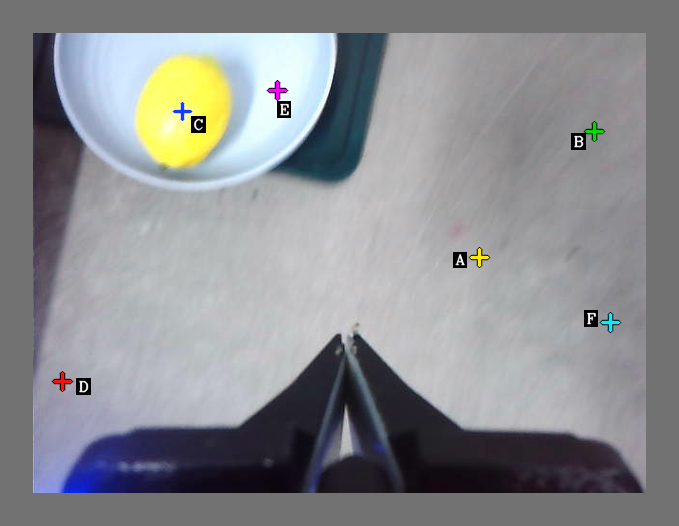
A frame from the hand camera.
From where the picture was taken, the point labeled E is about 12.8 inches away.
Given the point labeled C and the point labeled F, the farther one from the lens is the point labeled F.
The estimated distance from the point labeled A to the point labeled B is 5.2 inches.
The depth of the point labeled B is 13.2 inches.
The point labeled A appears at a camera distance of 13.0 inches.
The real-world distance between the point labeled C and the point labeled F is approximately 13.3 inches.
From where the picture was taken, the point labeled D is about 12.7 inches away.
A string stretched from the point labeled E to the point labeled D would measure 10.6 inches.
